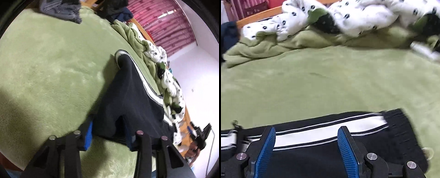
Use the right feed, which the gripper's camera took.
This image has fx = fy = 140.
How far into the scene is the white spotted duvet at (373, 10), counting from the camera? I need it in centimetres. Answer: 55.2 centimetres.
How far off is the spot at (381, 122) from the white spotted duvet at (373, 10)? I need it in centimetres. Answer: 51.9 centimetres.
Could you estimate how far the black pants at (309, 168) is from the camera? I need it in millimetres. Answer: 224 millimetres.
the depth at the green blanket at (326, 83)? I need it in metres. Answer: 0.468 metres.
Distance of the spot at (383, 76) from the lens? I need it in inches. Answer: 18.4 inches.
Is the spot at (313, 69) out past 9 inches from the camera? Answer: Yes.
